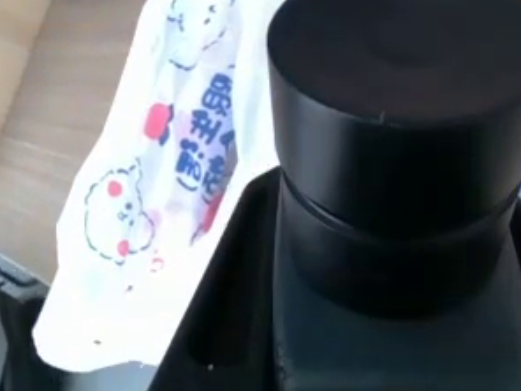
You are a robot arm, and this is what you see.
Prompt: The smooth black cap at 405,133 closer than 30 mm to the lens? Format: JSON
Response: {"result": false}

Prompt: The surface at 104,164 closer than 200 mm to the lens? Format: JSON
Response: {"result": false}

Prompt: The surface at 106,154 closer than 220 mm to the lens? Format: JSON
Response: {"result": false}

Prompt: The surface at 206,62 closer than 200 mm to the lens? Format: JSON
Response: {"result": false}

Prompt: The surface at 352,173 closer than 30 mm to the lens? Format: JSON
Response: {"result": false}

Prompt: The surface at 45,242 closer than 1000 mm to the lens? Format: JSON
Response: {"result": true}

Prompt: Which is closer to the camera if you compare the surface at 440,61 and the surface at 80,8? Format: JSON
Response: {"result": "surface at 440,61"}

